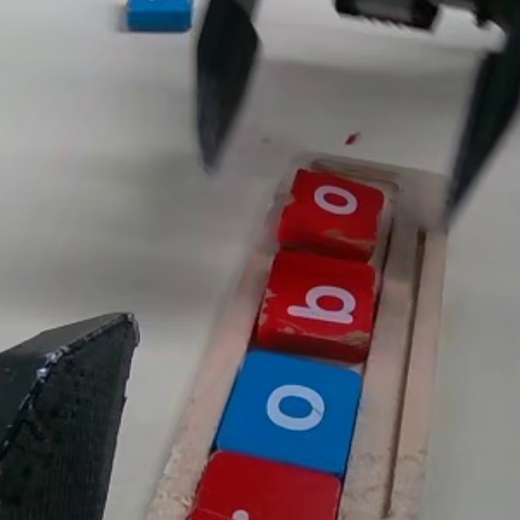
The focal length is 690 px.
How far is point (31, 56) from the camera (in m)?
0.276
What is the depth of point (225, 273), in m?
0.199
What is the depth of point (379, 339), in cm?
18.0
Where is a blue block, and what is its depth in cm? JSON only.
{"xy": [291, 412], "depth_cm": 15.5}
